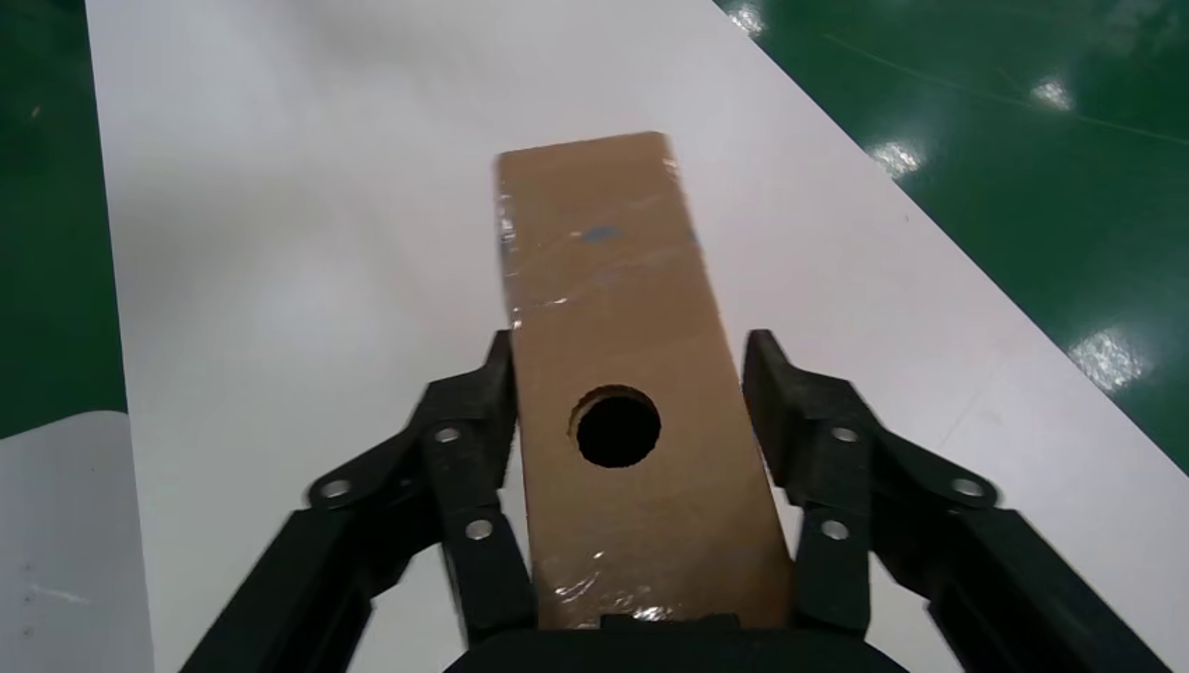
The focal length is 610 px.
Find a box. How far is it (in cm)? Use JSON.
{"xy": [626, 379], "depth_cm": 13.9}
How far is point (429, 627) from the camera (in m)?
0.34
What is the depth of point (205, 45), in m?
0.59
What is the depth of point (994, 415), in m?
0.38
